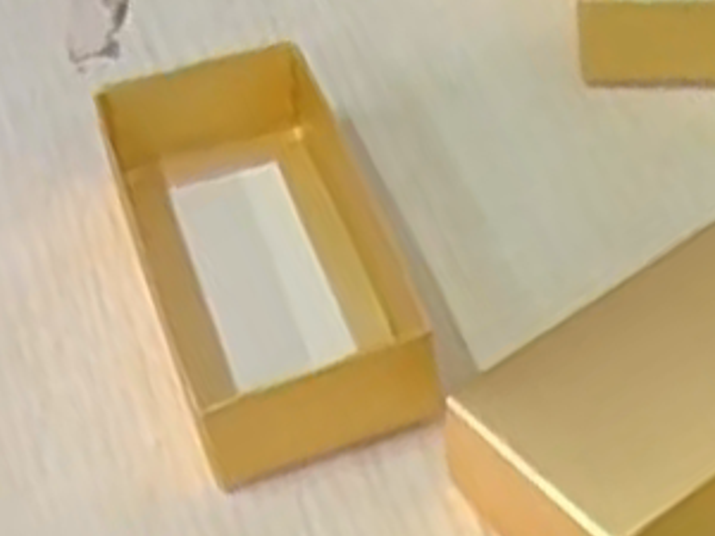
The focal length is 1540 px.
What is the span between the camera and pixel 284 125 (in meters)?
0.432

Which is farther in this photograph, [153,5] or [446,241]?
[153,5]

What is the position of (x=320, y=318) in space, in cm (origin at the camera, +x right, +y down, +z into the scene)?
(-1.0, 1.3, 40.8)

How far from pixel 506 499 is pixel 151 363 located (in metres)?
0.098

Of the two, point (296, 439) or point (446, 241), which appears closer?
point (296, 439)

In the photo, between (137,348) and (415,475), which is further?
(137,348)

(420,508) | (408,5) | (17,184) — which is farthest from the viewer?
(408,5)

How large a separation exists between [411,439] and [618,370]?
0.056 meters

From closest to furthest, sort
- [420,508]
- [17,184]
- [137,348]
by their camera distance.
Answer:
[420,508]
[137,348]
[17,184]

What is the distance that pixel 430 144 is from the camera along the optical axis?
0.436 m

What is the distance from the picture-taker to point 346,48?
462 millimetres

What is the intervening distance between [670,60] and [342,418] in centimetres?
15.6

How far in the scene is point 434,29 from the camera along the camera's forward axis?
0.467 m

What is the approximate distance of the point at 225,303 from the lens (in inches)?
15.94

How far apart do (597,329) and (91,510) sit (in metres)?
0.121

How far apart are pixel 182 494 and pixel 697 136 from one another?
17.8cm

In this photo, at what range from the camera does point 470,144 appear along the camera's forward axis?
17.18 inches

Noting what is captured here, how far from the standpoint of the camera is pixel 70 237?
1.365 ft

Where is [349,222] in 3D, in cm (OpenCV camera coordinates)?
(-0.2, -1.3, 43.1)

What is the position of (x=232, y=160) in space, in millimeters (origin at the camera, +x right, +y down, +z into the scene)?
(-35, -30, 432)

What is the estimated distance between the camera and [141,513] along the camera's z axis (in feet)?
1.148

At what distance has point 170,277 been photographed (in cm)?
40.7

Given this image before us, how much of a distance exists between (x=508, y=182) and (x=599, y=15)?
0.178 feet
